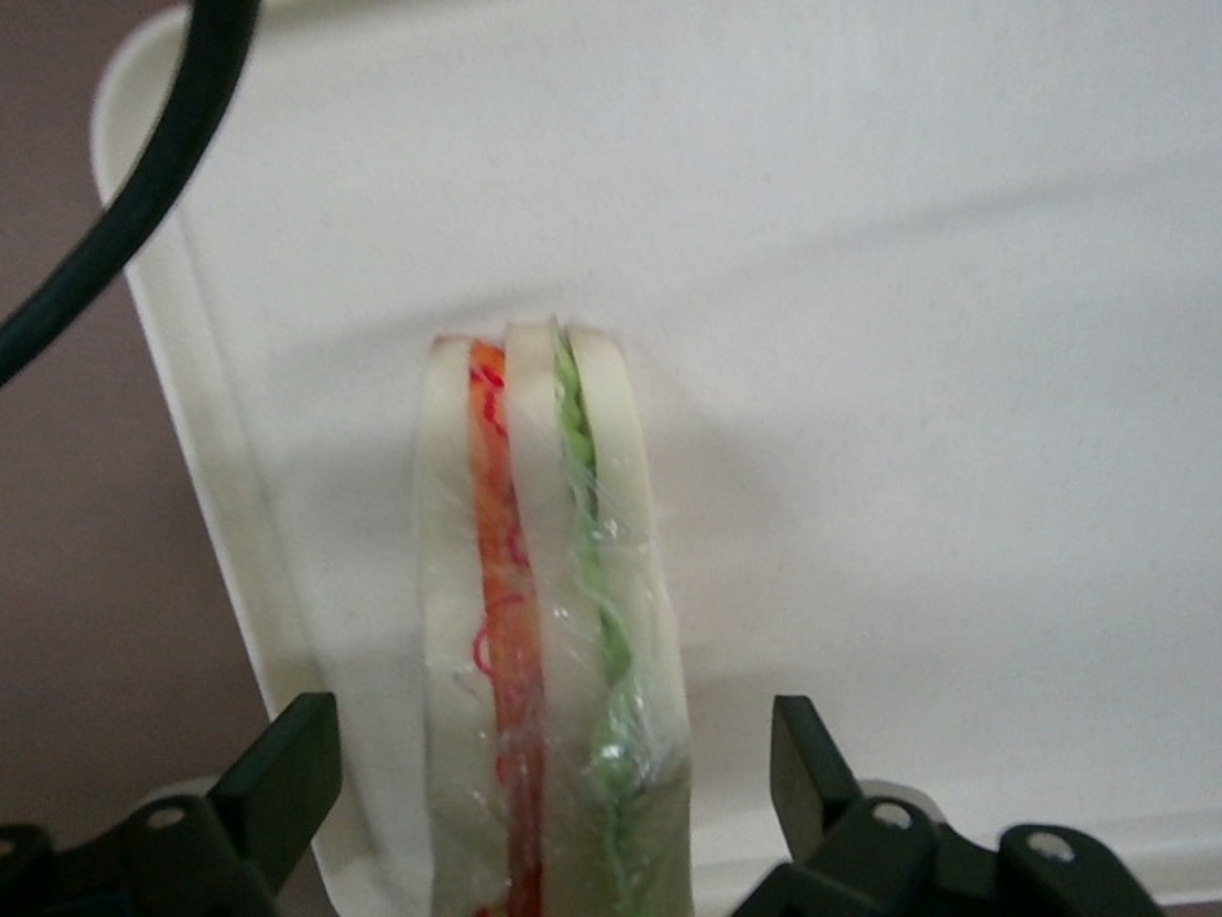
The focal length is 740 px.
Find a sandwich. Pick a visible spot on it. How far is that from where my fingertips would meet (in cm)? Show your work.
Where the fingertips would meet: at (561, 705), depth ≈ 16.3 cm
Sandwich: at (550, 631), depth ≈ 14.4 cm
Forward = object depth - fingertip depth = 14.4 - 16.3 = -1.9 cm
Right of the fingertips ≈ -0.1 cm
Down from the fingertips ≈ -2.1 cm
Distance = sqrt(forward^2 + right^2 + down^2) = sqrt((-1.9)^2 + (-0.1)^2 + (-2.1)^2) = 2.8 cm
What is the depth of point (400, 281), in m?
0.187
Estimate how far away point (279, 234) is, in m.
0.185
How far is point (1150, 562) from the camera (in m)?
0.192
